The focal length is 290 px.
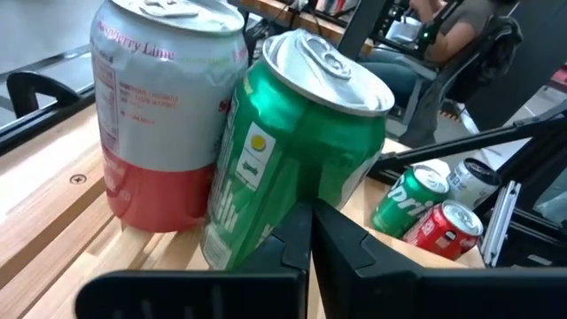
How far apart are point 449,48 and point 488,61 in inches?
14.20

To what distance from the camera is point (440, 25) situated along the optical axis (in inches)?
56.52

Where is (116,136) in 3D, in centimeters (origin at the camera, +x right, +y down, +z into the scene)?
(-7.4, -1.1, 12.5)

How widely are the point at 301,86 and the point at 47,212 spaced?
167mm

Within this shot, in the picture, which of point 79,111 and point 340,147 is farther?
point 79,111

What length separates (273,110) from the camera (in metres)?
0.100

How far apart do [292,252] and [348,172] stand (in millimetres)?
53

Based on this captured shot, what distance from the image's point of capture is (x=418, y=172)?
418 mm

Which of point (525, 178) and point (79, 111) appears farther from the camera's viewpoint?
point (525, 178)

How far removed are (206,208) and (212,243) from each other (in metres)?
0.026

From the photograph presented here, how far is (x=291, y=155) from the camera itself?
0.339ft

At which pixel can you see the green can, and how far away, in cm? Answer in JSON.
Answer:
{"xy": [292, 141], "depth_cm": 10.1}

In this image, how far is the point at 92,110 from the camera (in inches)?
18.57

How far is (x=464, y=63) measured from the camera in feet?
5.220

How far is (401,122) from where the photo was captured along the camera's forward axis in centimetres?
178.4

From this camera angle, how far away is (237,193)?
126 mm

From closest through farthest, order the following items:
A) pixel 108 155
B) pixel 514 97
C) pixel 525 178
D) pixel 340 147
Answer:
pixel 340 147
pixel 108 155
pixel 525 178
pixel 514 97

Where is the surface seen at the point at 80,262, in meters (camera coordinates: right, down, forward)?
(-0.108, 0.053, 0.149)
